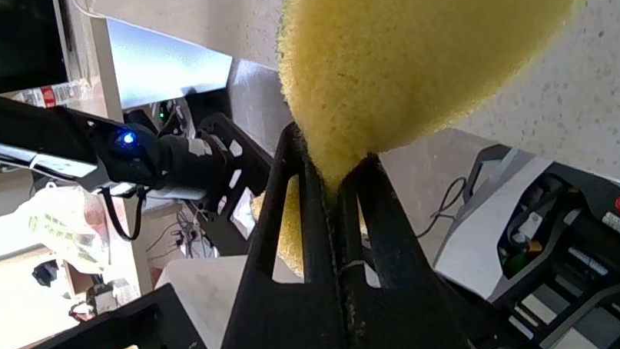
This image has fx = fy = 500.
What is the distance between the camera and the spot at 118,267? Approximately 1.67m.
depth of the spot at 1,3 About 1.20m.
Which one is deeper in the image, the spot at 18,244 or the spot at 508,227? I think the spot at 18,244.
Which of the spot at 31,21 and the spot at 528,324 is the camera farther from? The spot at 31,21, I'd say.
